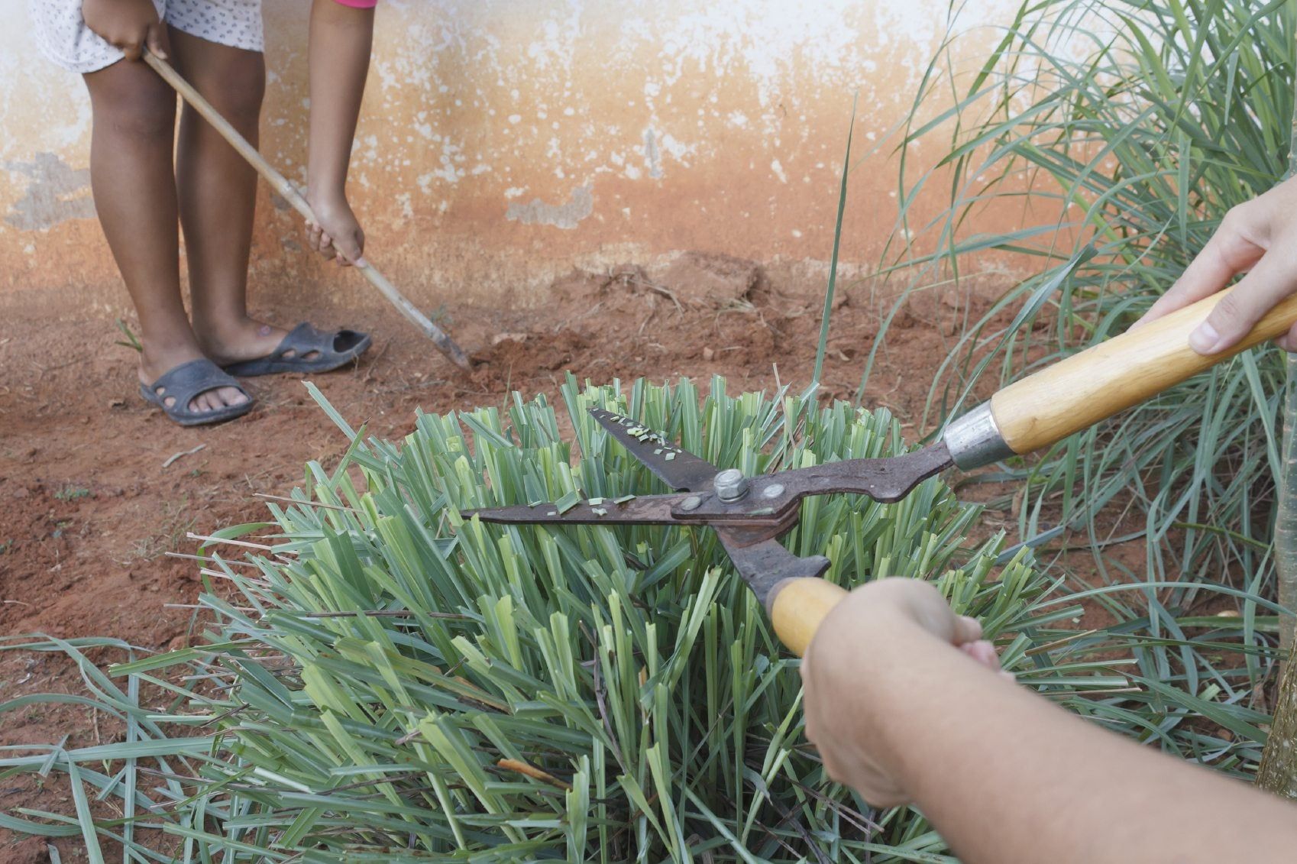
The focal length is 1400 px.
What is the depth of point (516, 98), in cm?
203.6
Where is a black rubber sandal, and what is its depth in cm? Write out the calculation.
Pixel: (304, 347)
Edge pixels: (226, 370), (369, 339)
Size in pixels = √((369 − 226)² + (370 − 339)²) = 146 px
Physical size ≈ 19.9 cm
Distance from the camera = focal length × physical size ÷ size in pixels = 1400 × 19.9 ÷ 146 = 190.8 cm
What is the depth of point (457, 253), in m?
2.10
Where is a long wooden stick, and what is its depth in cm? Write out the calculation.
Pixel: (302, 206)
Edge pixels: (147, 51), (471, 367)
Size in pixels = √((471 − 147)² + (367 − 51)²) = 453 px
Physical size ≈ 57.2 cm
Distance from the camera = focal length × physical size ÷ size in pixels = 1400 × 57.2 ÷ 453 = 176.8 cm
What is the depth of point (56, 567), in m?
1.40
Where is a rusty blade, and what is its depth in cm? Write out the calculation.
Pixel: (622, 514)
Edge pixels: (464, 511), (774, 516)
Size in pixels = √((774 − 464)² + (516 − 511)²) = 310 px
Physical size ≈ 21.1 cm
Distance from the camera = focal length × physical size ÷ size in pixels = 1400 × 21.1 ÷ 310 = 95.3 cm
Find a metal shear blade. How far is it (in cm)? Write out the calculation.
Pixel: (732, 498)
Edge pixels: (464, 514), (949, 464)
Size in pixels = √((949 − 464)² + (514 − 464)²) = 488 px
Physical size ≈ 32.8 cm
Distance from the camera = focal length × physical size ÷ size in pixels = 1400 × 32.8 ÷ 488 = 94.1 cm
